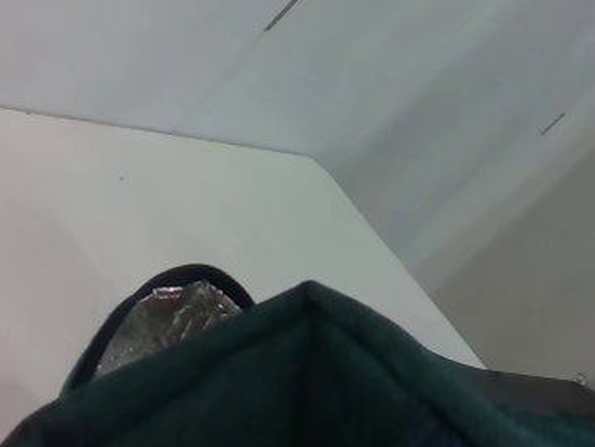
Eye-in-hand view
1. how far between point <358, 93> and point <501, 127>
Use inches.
16.2 inches
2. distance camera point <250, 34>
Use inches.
27.1 inches
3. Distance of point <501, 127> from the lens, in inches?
48.9 inches
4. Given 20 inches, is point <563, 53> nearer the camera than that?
Nope
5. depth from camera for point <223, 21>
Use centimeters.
65.5 centimeters
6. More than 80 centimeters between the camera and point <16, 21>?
Nope
